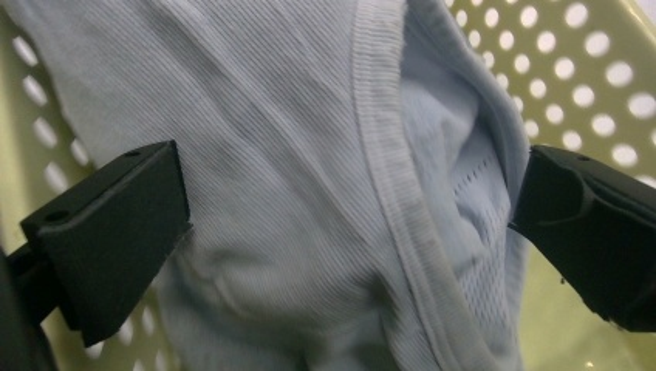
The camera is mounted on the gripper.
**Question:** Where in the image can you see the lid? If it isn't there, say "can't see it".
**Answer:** can't see it

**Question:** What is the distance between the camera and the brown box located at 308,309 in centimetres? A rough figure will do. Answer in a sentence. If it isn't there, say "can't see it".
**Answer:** can't see it

**Question:** How far off is the pale blue garment located at 310,169 from whoever took this picture in centimetres? A rough figure will do. Answer in a sentence. If it isn't there, say "can't see it".
**Answer:** The depth is 10 centimetres.

